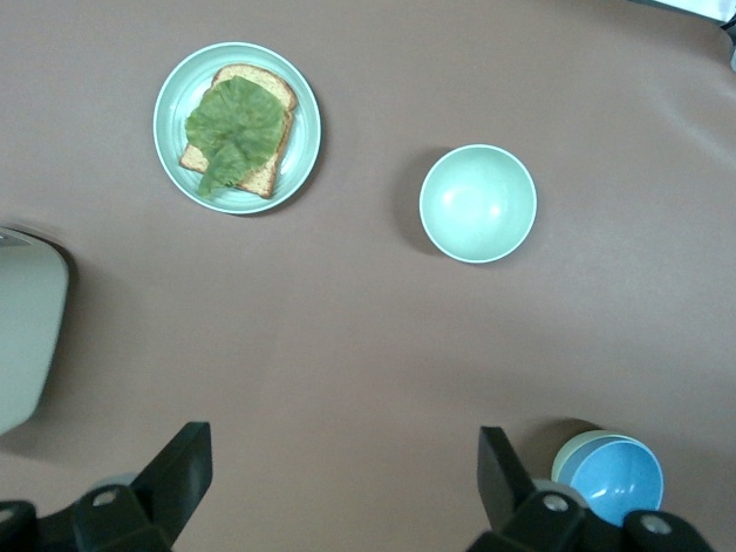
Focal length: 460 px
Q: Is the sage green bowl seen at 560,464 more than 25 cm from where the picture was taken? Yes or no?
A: Yes.
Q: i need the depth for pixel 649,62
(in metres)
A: Estimated at 0.555 m.
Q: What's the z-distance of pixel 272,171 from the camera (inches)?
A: The depth is 21.5 in.
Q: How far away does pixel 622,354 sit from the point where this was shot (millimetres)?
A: Maybe 591 mm.
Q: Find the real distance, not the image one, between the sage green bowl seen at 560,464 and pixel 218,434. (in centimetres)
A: Just about 44.3 cm.
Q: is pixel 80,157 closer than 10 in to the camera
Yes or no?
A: No.
